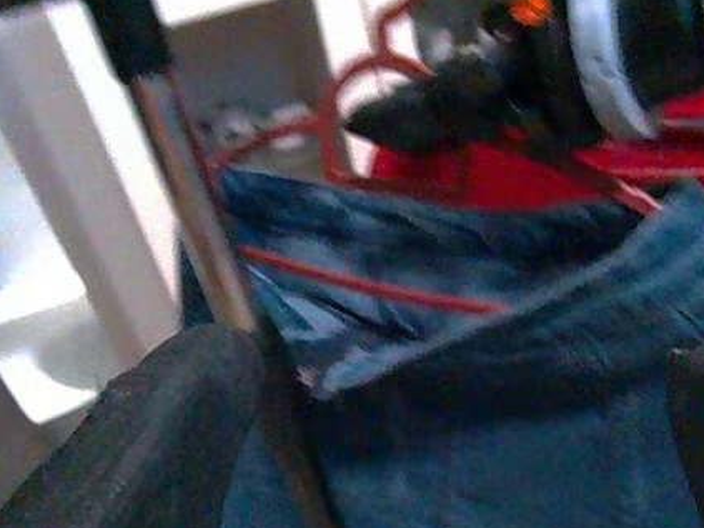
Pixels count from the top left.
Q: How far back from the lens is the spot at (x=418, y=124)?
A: 0.316 m
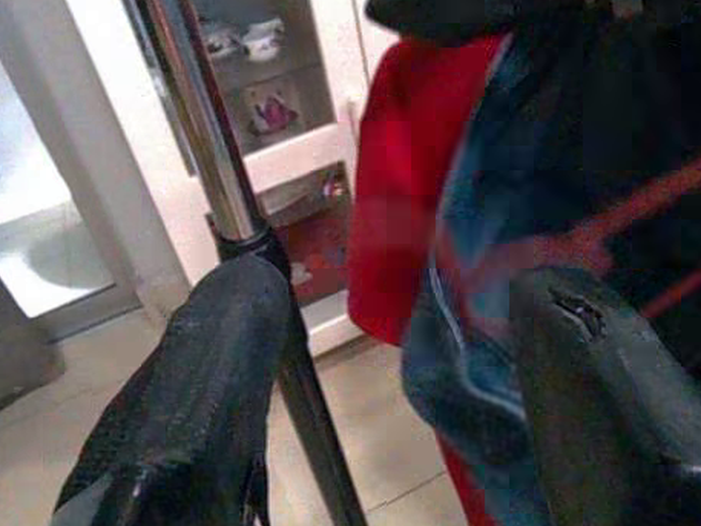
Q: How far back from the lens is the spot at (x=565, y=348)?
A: 0.079 m
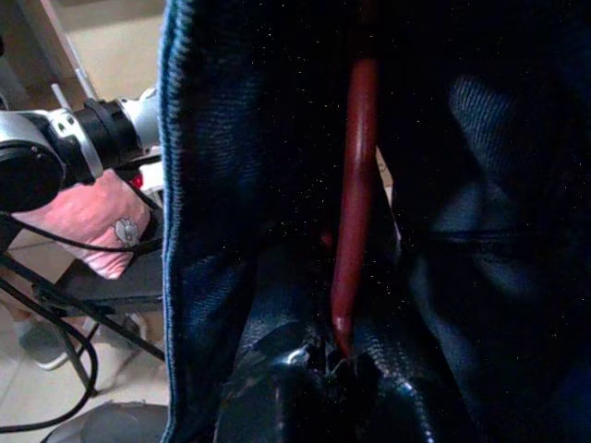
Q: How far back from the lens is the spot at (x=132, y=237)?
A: 0.915 m
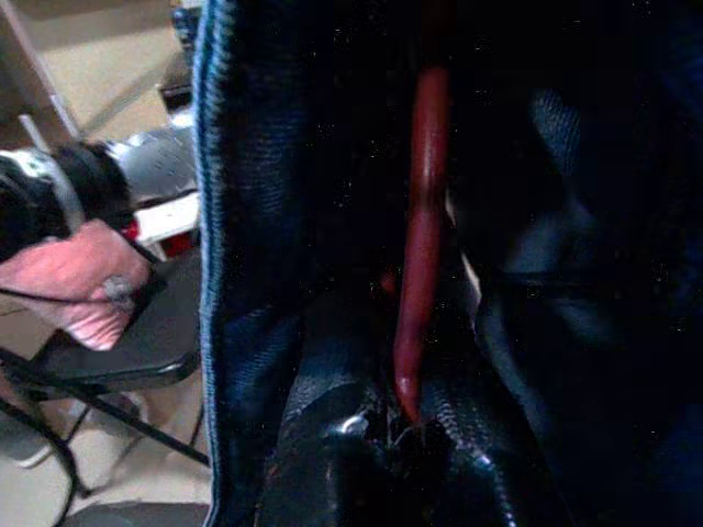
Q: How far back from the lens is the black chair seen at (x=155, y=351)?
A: 0.849 m
